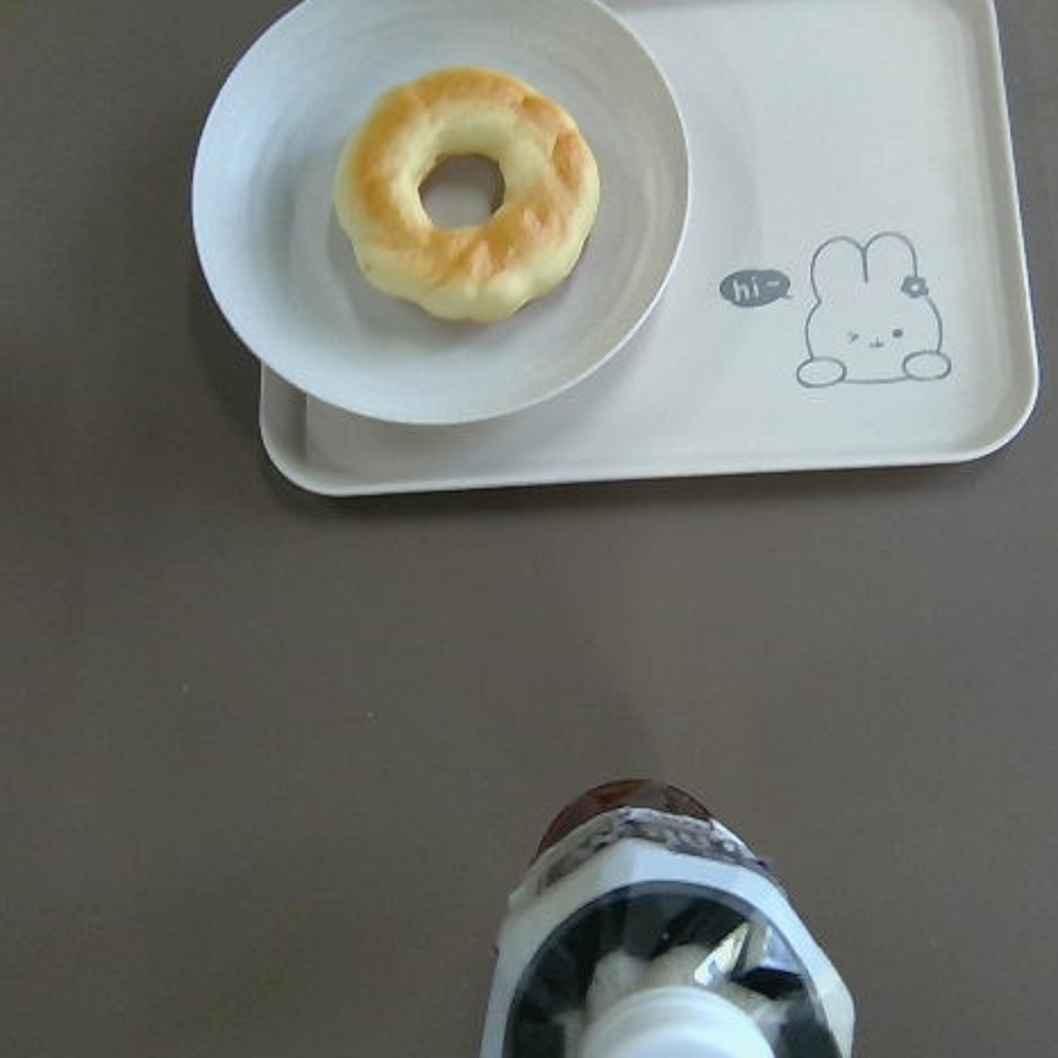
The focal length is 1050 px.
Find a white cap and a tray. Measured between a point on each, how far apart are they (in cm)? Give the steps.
White cap: pixel (666, 1022), depth ≈ 15.4 cm
Tray: pixel (843, 318), depth ≈ 42.4 cm
Difference across the image ≈ 17.9 cm
Depth difference = 42.4 - 15.4 = 27.0 cm
Distance = sqrt(difference across the image^2 + depth difference^2) = sqrt(17.9^2 + 27.0^2) = 32.4 cm
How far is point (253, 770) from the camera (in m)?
0.41
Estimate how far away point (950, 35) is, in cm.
44.3
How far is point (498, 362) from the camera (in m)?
0.43
